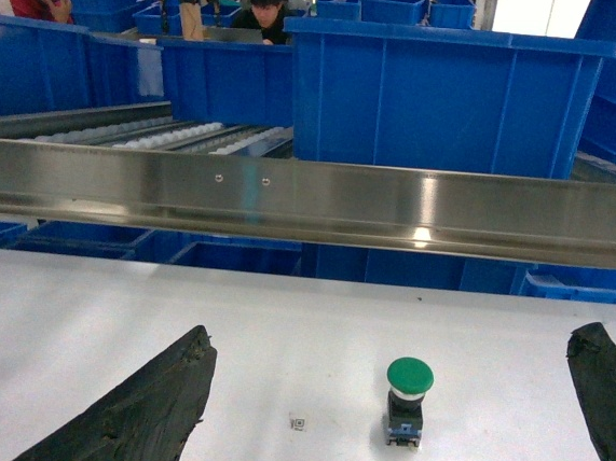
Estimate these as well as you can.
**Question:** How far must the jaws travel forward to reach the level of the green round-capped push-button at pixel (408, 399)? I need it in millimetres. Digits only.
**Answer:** 167

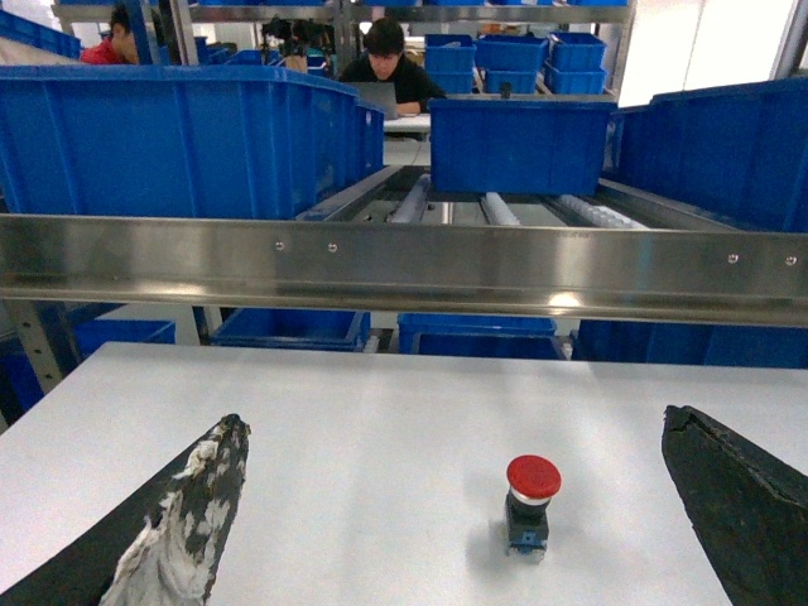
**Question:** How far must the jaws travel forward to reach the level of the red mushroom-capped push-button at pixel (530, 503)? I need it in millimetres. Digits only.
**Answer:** 162

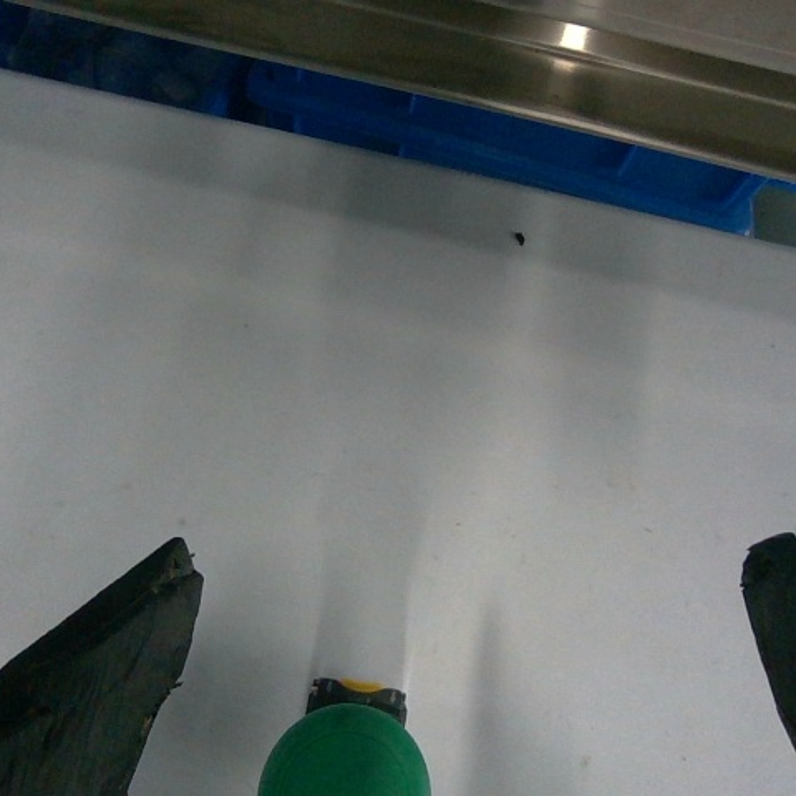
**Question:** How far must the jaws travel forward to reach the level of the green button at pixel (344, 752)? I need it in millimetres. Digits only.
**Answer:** 11

